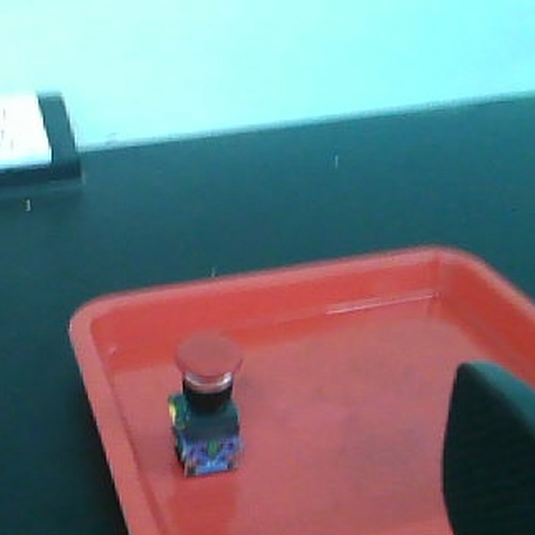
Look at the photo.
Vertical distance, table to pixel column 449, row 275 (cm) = 2.2
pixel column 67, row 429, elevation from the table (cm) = 0.0
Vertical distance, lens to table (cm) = 36.3
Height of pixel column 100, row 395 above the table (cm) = 3.6
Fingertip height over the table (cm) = 28.1
